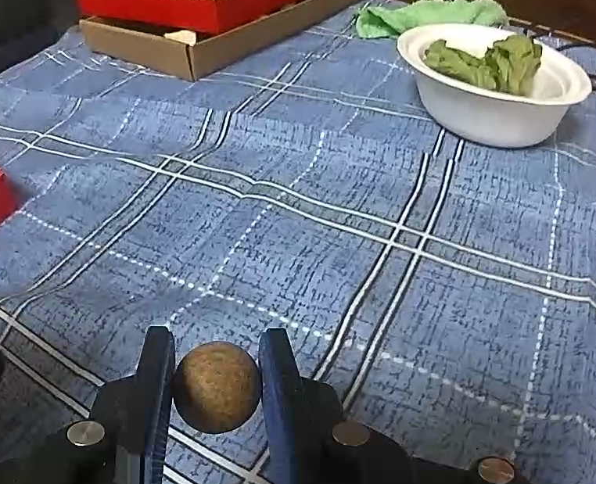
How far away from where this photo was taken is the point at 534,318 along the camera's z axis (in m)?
0.207

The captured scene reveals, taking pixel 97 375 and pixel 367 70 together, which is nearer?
pixel 97 375

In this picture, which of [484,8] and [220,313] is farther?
[484,8]

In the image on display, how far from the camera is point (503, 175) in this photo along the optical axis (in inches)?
11.40

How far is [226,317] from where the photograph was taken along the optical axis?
213 mm

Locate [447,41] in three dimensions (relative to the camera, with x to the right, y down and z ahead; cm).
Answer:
(12.6, -15.8, 35.3)

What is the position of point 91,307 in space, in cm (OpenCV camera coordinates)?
(-9.6, 3.2, 21.1)

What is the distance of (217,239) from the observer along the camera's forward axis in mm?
253

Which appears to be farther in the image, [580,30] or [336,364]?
[580,30]

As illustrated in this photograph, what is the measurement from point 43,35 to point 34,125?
963mm

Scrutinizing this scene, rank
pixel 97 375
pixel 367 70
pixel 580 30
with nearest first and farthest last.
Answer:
pixel 97 375 → pixel 367 70 → pixel 580 30

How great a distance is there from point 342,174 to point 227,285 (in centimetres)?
11.0

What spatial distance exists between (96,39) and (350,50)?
28.5 cm

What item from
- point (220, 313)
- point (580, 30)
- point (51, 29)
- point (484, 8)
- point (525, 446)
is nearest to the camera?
point (525, 446)

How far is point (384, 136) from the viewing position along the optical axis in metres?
0.328

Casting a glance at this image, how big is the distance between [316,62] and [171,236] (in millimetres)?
256

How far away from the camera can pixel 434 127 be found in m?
0.335

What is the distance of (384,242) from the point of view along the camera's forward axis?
249 mm

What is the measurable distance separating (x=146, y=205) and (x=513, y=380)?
0.223 m

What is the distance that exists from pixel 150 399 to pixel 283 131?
0.880 ft

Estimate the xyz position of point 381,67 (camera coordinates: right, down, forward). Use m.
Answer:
(0.081, -0.159, 0.420)

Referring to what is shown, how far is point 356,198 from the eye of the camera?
27.7 cm

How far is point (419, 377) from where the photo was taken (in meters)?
0.189
